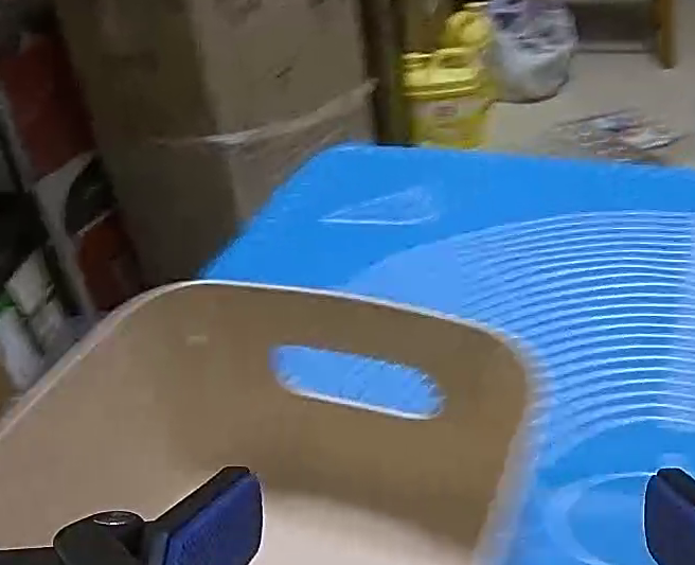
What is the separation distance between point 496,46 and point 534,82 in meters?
0.120

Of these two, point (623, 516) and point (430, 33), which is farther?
point (430, 33)

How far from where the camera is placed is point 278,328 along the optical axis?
1.177 ft

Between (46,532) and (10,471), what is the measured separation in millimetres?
37

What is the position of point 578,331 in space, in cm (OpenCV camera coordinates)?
(13.9, 2.9, 46.6)

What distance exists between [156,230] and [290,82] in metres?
0.302

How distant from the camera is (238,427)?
1.309ft

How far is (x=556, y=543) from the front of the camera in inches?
13.74

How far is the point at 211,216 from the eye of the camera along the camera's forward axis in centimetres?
111.3

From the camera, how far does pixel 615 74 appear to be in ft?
6.071

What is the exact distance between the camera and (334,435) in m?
0.378

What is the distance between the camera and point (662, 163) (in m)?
1.468

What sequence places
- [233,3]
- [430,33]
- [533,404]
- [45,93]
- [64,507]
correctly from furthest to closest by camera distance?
[430,33] → [45,93] → [233,3] → [64,507] → [533,404]

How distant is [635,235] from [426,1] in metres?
1.205

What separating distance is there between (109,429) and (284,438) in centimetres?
8.9

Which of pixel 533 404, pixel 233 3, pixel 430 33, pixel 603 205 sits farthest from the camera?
pixel 430 33

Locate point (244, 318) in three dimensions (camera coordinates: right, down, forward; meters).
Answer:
(-0.048, 0.016, 0.364)

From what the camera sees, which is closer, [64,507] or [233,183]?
[64,507]

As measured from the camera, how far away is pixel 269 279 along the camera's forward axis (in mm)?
571

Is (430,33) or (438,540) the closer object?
(438,540)

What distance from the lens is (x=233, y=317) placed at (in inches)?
14.37

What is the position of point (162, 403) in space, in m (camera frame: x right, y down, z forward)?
(-0.092, 0.059, 0.384)

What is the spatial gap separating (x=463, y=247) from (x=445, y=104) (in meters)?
1.027
